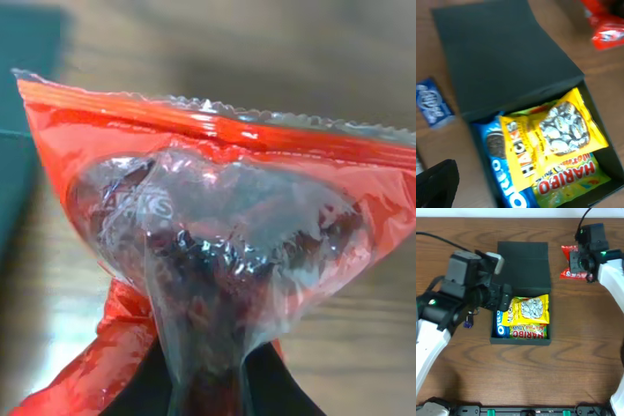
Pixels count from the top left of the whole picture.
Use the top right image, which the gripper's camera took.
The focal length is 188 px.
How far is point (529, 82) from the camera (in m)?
0.290
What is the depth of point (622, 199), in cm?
35.9
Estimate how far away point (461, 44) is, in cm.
34.3
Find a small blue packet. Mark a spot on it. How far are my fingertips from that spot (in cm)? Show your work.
Where the fingertips would meet: pixel (539, 170), depth ≈ 9.5 cm
Small blue packet: pixel (431, 102), depth ≈ 29.4 cm
Forward = object depth - fingertip depth = 29.4 - 9.5 = 19.9 cm
Right of the fingertips ≈ -17.2 cm
Down from the fingertips ≈ -3.6 cm
Distance = sqrt(forward^2 + right^2 + down^2) = sqrt(19.9^2 + (-17.2)^2 + (-3.6)^2) = 26.5 cm
